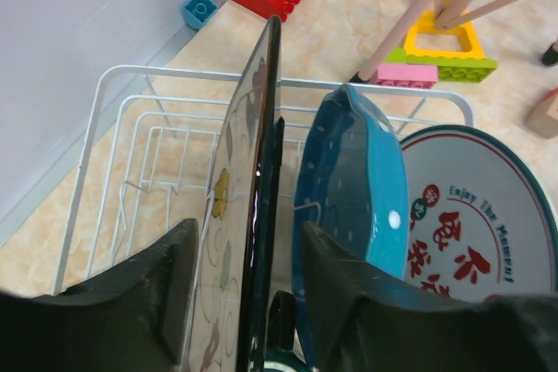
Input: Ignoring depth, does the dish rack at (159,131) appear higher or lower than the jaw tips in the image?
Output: higher
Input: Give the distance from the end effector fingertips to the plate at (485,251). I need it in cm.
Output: 17.4 cm
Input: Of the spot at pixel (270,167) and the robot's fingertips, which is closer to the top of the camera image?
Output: the spot at pixel (270,167)
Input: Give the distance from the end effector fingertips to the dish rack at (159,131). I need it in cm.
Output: 27.9 cm
